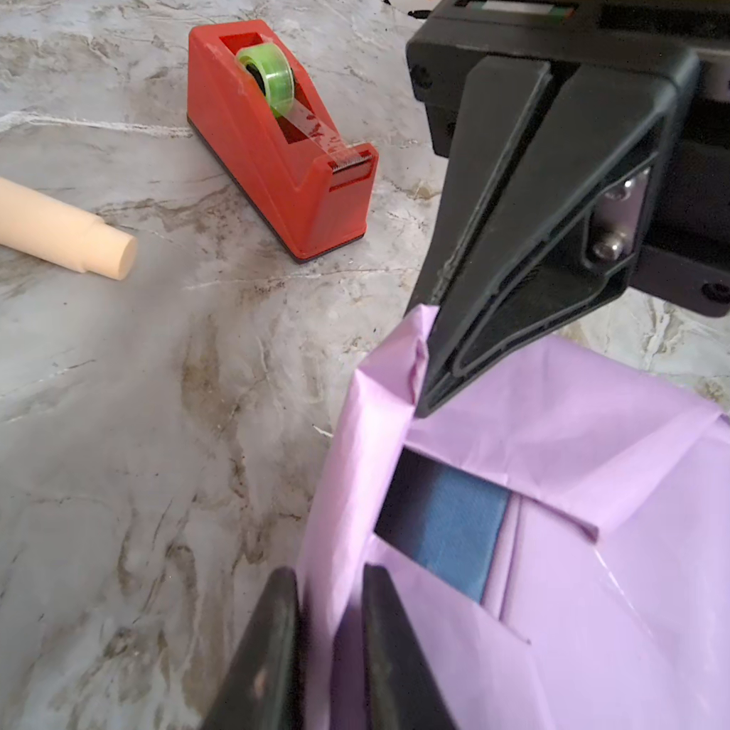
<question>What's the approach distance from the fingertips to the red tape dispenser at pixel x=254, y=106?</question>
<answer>25.8 cm</answer>
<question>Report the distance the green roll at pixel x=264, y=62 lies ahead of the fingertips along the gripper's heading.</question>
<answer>26.8 cm</answer>
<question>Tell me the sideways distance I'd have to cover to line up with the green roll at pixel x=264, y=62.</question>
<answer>Left: 3.8 cm</answer>
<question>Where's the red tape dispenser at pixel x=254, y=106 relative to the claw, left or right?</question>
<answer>Left</answer>
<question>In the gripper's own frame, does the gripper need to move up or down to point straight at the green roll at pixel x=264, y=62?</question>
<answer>Up</answer>
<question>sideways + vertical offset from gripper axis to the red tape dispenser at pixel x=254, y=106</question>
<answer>Left: 4.5 cm and up: 7.0 cm</answer>
